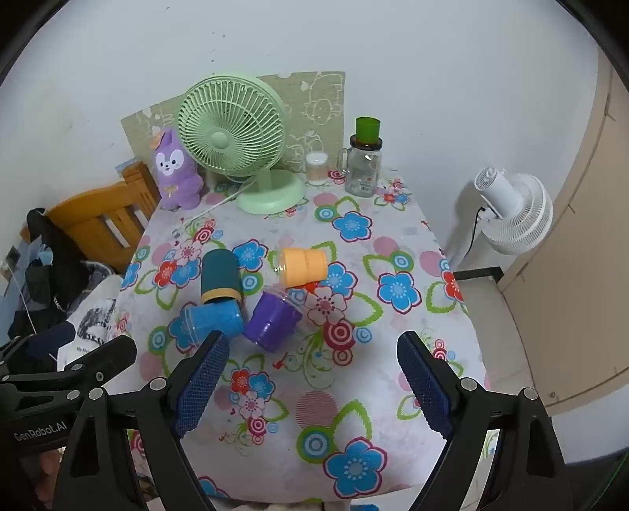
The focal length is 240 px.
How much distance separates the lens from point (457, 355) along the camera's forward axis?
322 millimetres

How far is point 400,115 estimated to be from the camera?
514 millimetres

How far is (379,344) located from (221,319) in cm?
23.8

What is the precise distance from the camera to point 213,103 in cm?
29.0

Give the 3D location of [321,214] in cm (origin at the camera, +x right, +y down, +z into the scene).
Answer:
(1.9, -12.1, 52.5)

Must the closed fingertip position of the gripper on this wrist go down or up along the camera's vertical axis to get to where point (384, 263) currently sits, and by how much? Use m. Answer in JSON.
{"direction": "up", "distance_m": 0.048}

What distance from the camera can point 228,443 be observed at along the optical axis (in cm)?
26.4

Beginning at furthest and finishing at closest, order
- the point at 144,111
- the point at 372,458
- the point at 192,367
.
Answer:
the point at 144,111, the point at 372,458, the point at 192,367

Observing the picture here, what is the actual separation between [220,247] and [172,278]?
12.4 cm

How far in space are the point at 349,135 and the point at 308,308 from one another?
462 mm

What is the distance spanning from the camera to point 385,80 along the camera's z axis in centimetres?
43.5

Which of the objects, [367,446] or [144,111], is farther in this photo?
[144,111]

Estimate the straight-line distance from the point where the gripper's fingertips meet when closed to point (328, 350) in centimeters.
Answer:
23.5

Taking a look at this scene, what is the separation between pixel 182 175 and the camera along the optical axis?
0.504m

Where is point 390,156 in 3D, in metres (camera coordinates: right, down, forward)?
(0.222, -0.322, 0.616)

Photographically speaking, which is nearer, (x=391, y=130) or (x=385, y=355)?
(x=385, y=355)

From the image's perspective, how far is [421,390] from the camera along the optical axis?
3.33 inches

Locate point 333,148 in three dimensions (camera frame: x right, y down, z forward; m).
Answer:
(0.055, -0.323, 0.592)

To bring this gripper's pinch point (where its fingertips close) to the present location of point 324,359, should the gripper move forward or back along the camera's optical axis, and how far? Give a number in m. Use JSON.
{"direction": "forward", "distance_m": 0.211}

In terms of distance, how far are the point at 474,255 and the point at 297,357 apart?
3.840 ft

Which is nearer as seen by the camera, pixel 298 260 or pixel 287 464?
pixel 287 464

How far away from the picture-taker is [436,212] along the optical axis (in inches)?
31.11

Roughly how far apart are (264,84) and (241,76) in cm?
4.1

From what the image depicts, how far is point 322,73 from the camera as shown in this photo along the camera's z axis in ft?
1.392

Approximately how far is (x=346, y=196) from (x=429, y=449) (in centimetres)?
54.4

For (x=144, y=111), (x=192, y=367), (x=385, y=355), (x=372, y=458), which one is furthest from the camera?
(x=144, y=111)

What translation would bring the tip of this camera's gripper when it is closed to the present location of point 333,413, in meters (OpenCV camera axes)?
(0.028, 0.162, 0.162)
